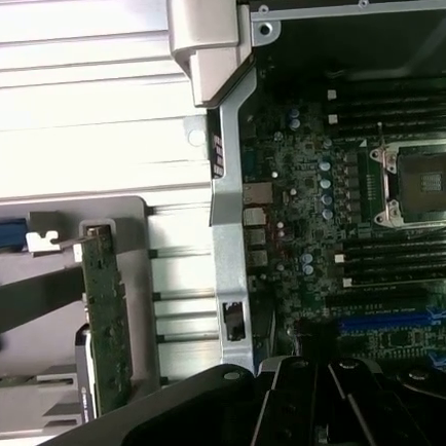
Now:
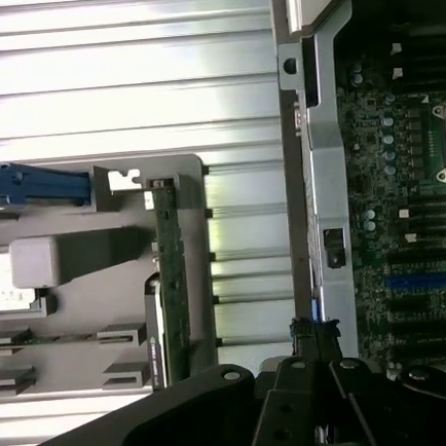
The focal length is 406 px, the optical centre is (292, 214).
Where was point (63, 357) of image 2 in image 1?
[6, 397]
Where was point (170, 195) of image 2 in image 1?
[105, 242]
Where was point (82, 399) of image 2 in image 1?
[27, 439]
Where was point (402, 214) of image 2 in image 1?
[337, 259]
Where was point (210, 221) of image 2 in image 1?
[154, 261]
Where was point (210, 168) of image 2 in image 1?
[154, 208]
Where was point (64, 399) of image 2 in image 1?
[8, 439]
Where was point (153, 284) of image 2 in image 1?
[85, 333]
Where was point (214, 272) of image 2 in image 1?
[158, 312]
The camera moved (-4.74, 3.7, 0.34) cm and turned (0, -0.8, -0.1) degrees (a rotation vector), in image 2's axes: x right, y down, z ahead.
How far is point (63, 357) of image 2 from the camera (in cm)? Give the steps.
Match in image 1: (6, 397)
Lens distortion: too large to triangulate
Depth ≈ 37.0 cm
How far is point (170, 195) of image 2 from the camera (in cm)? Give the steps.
Match in image 1: (105, 242)
Lens distortion: small
With the camera's turn undone = (105, 242) rotated by (0, 0.8, 0.1) degrees = (112, 242)
Shift in x = 112 - 170 = -58 px
Pixels from centre = 112 - 292 = -180 px
Depth = (focal length · move right - pixels from centre · move ahead) / shift = (406 · (-4.74) - (-180) · 0.34) / (-58) = (-1924.44 - (-61.2)) / (-58) = -1863.24 / (-58) = 32.1 cm
